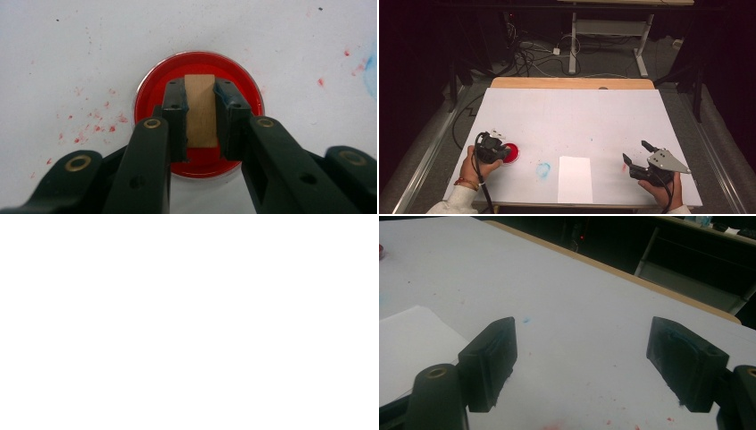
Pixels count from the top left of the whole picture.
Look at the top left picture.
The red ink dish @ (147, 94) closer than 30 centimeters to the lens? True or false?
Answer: True
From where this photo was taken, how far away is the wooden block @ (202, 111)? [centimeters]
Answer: Approx. 9.8 centimeters
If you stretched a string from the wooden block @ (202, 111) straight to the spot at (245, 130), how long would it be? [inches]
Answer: Approx. 1.0 inches
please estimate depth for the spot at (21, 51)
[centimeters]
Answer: Approx. 14.0 centimeters
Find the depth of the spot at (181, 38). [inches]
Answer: Approx. 5.5 inches
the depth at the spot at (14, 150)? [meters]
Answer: Approx. 0.126 meters
